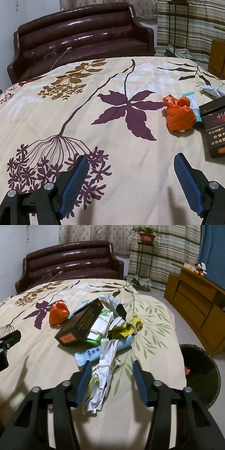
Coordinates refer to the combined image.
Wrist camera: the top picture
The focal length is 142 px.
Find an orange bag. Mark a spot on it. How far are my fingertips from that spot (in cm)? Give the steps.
Where the fingertips would meet: at (130, 158), depth ~ 13.1 cm
Orange bag: at (179, 116), depth ~ 17.8 cm
Forward = object depth - fingertip depth = 17.8 - 13.1 = 4.7 cm
Right of the fingertips ~ 6.4 cm
Down from the fingertips ~ -4.1 cm
Total distance = sqrt(forward**2 + right**2 + down**2) = sqrt(4.7**2 + 6.4**2 + (-4.1)**2) = 8.9 cm
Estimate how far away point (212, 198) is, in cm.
6.0
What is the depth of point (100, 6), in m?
1.561
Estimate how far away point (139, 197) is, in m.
0.131
